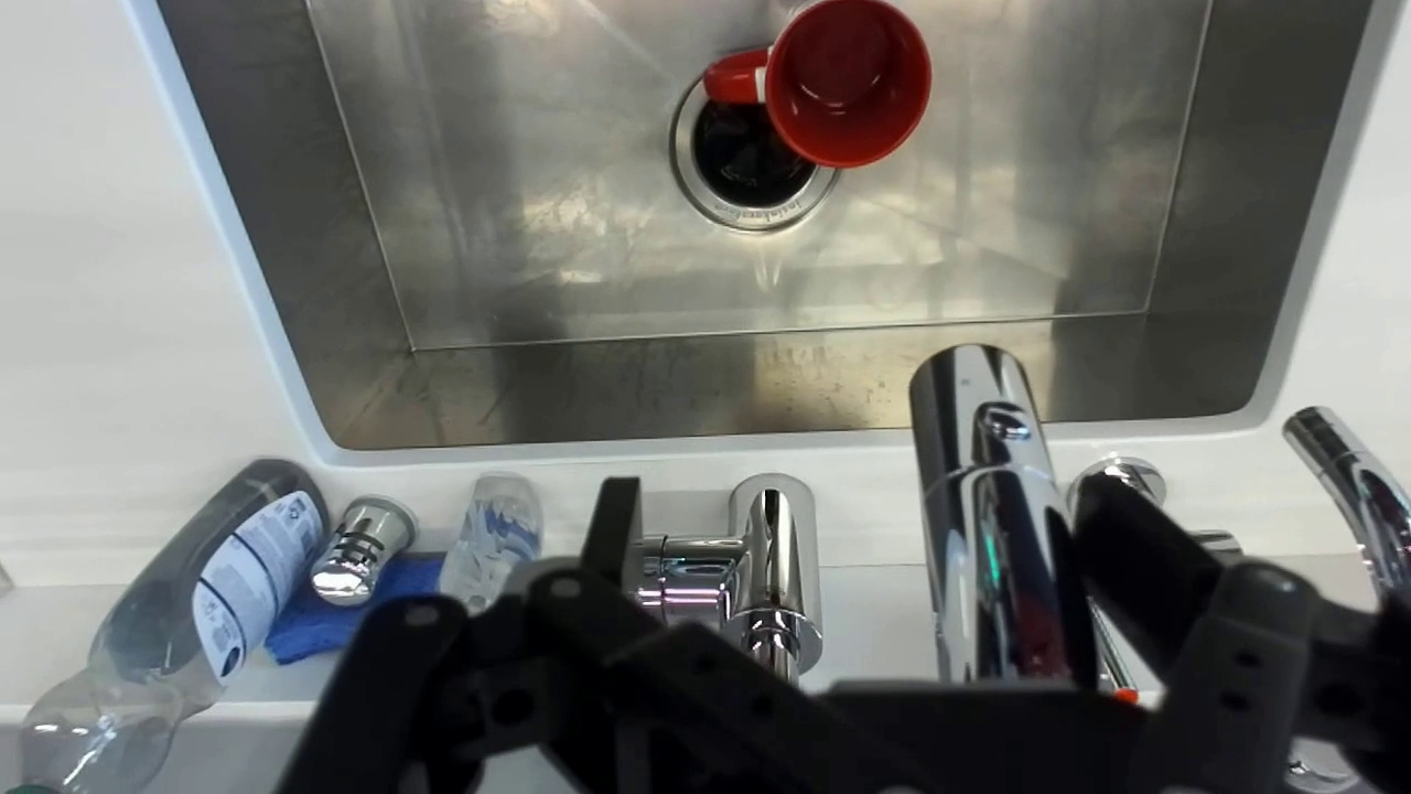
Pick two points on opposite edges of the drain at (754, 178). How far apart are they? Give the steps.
True span ≈ 11.5 cm
Edges: (676, 111), (801, 219)
Apparent span = √((801 − 676)² + (219 − 111)²) = 165 px
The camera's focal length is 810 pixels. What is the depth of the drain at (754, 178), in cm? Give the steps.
Depth = focal length × true span ÷ apparent span = 810 × 11.5 ÷ 165 = 56.5 cm
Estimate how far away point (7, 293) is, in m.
0.45
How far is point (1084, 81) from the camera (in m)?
0.53
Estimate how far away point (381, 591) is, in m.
0.49
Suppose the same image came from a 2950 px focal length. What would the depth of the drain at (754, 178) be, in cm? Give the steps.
Depth = focal length × true span ÷ apparent span = 2950 × 11.5 ÷ 165 = 205.6 cm
